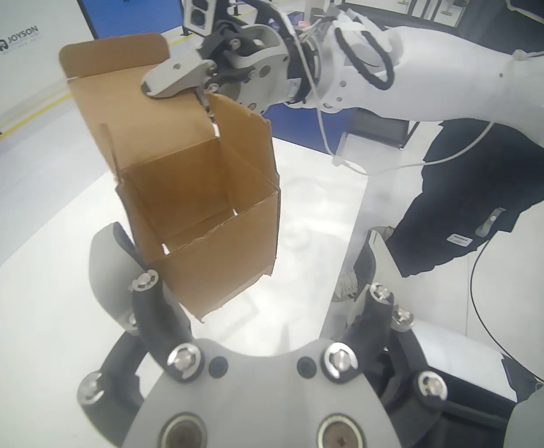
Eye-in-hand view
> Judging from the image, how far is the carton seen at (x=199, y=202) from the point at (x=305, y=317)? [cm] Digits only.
25
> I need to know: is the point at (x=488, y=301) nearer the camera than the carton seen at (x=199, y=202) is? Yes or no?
No
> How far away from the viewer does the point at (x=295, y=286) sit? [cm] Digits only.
36
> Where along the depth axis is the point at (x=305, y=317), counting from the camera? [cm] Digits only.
33
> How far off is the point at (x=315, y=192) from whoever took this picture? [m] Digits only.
0.48
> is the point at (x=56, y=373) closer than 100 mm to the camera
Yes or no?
No
